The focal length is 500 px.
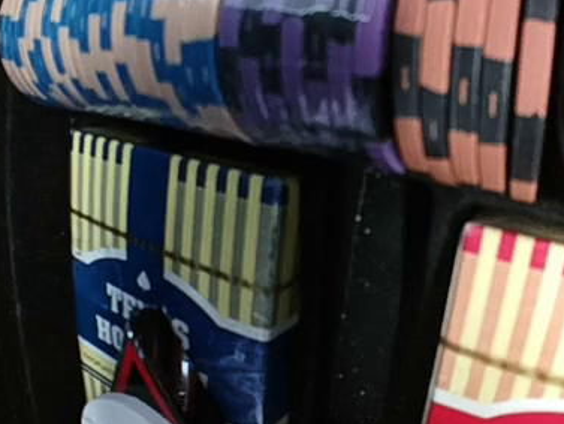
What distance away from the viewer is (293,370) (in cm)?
10.6

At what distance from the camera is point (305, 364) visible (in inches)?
4.10

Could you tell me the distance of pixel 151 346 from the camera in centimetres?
10.2

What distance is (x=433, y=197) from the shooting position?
0.263 feet

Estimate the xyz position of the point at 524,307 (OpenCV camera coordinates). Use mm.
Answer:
(36, 15, 68)

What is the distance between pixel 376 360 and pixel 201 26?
7.7 centimetres

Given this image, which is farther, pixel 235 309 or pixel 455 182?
pixel 235 309

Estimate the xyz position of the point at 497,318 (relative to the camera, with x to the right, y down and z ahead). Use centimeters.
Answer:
(3.2, 1.6, 7.0)

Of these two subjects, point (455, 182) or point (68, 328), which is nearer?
point (455, 182)

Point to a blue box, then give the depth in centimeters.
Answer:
[187, 265], 10.2 centimeters

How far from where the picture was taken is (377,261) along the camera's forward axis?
101mm

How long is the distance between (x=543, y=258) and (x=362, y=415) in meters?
0.064

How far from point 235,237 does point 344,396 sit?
0.047 meters

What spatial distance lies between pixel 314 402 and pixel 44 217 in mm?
82

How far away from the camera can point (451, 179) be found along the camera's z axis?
0.206ft

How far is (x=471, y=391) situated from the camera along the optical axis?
74 millimetres

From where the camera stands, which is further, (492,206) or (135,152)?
(135,152)

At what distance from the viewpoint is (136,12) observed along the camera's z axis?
75 mm
